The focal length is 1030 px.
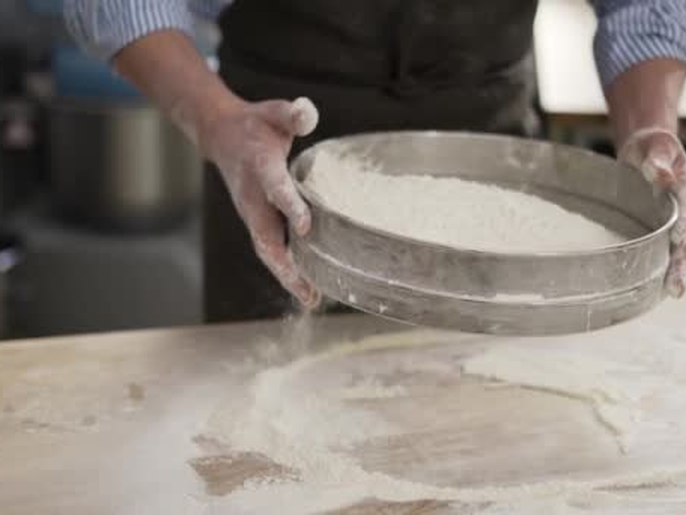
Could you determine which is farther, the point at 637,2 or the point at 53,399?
the point at 637,2

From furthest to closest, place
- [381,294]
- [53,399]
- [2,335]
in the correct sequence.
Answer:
[2,335]
[53,399]
[381,294]

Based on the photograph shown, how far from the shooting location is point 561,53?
2.54 m

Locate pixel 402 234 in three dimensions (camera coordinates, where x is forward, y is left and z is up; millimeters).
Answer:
(925, -53, 21)

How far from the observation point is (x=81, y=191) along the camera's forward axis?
2.95 meters

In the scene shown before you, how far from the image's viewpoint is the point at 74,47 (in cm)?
289

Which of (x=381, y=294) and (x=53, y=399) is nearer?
(x=381, y=294)

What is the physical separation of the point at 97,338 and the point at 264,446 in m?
0.31

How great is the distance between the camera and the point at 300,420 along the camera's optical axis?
1.07m

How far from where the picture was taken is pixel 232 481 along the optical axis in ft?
3.13

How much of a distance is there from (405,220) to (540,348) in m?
0.33

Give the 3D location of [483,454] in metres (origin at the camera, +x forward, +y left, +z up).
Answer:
(1.02, -0.14, -0.19)

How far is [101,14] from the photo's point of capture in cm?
123

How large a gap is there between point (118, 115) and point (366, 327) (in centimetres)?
172

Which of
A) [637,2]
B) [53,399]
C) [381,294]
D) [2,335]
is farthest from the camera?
[2,335]

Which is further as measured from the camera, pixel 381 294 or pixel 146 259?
pixel 146 259

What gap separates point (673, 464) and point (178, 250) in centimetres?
211

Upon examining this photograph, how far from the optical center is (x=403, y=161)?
46.3 inches

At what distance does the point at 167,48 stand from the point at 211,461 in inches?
19.5

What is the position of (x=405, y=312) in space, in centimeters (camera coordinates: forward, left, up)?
(92, -6, -5)

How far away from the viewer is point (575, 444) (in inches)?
41.4

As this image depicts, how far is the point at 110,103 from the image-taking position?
2.86 m

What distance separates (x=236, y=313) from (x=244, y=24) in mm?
423
